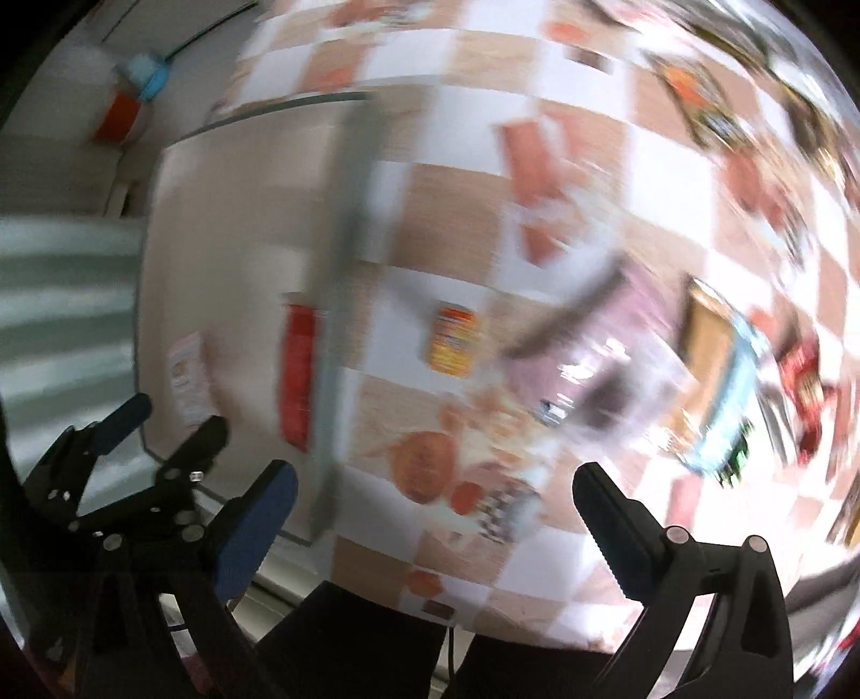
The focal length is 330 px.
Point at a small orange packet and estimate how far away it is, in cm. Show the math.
Location: (451, 338)
Endpoints: (443, 373), (462, 307)
Size in the image = √((462 − 443)² + (373 − 307)²) = 69 px
Real size ≈ 3.1 cm
Depth = focal length × real size / size in the image = 330 × 3.1 / 69 = 14.8 cm
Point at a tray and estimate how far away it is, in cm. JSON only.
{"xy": [334, 280], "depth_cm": 15.7}
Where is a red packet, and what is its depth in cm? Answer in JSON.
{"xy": [299, 376], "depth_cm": 17.1}
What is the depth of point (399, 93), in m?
0.134
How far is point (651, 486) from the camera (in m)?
0.125
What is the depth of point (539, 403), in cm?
13.8
